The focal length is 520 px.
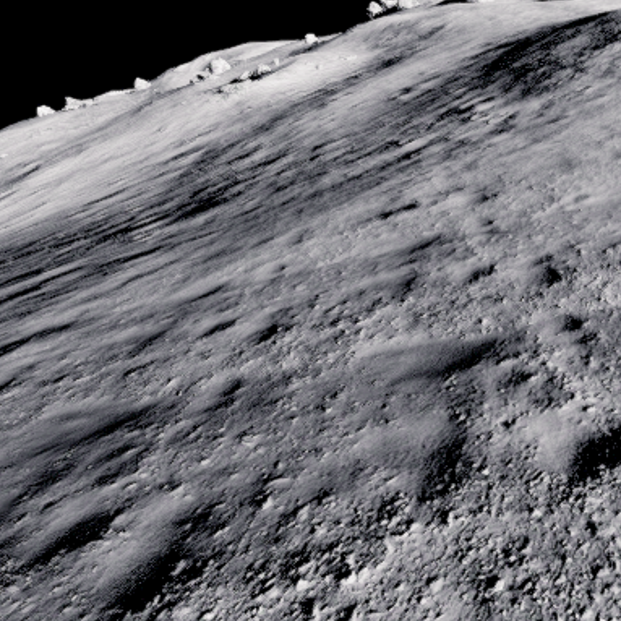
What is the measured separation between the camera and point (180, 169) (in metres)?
27.5

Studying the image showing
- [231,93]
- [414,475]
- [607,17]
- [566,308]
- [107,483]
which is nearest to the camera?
[414,475]

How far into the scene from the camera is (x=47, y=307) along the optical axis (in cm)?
1217

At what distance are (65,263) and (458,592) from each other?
15.9 meters

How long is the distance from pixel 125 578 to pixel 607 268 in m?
6.45

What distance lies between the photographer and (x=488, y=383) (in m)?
5.07

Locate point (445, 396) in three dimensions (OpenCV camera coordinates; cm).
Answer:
(132, 82, 506)

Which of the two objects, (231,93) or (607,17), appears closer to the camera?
(607,17)

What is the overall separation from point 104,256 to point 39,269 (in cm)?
235

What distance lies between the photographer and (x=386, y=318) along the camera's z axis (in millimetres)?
7161

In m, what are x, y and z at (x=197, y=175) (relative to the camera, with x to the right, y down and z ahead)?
(-5.29, -6.48, 24.74)

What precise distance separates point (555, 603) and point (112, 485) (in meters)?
3.85

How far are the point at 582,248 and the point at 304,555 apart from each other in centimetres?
616

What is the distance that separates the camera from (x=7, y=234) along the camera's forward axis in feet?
85.3

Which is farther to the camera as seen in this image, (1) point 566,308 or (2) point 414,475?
(1) point 566,308

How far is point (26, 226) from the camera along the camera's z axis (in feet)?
86.8

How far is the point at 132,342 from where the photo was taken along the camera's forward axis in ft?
28.9

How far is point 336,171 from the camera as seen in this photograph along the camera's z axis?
16.9m

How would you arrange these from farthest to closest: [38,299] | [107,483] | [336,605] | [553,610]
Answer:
[38,299]
[107,483]
[336,605]
[553,610]

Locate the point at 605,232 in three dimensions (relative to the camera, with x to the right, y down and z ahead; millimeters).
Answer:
(4697, -1240, 7701)

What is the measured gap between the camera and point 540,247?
791cm

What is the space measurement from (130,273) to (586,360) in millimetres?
10738

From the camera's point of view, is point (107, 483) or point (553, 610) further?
point (107, 483)
